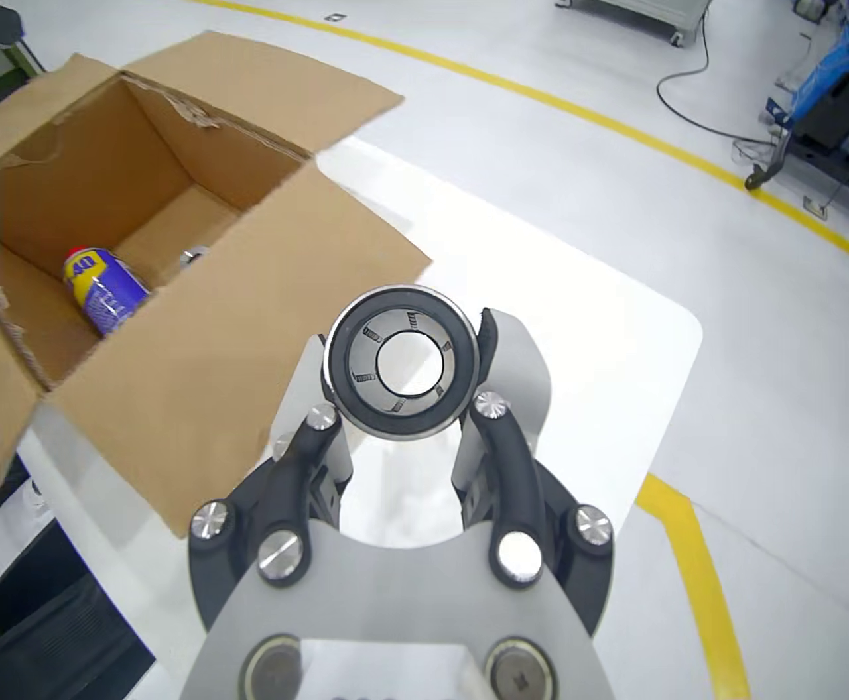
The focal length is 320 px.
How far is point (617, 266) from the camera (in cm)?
112.5
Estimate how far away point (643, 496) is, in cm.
81.4
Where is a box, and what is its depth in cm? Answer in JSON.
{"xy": [198, 317], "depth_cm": 19.6}
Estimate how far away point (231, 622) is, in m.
0.050
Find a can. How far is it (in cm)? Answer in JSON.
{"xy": [103, 288], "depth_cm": 30.8}
